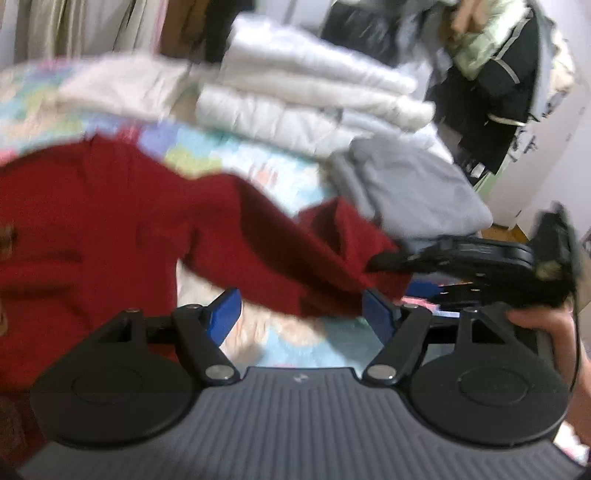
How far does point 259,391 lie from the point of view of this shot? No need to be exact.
5cm.
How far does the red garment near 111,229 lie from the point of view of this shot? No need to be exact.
20cm.
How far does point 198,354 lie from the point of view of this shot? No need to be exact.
7cm.
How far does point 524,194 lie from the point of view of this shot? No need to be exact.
201cm.
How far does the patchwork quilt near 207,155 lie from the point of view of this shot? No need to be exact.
36cm.
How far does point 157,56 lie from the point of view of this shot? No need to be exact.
80cm.
